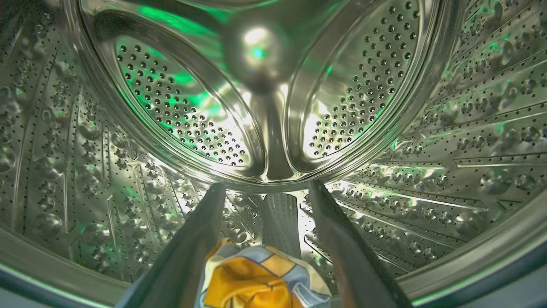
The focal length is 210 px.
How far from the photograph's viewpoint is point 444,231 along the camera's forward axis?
0.193m

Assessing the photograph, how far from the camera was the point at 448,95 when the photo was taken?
0.762ft

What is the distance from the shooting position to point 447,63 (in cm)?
23.8

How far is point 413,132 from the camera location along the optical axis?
0.274 meters

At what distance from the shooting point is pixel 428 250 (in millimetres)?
194

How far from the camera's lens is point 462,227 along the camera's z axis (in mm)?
182

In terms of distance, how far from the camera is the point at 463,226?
0.597 feet

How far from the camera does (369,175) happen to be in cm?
29.7
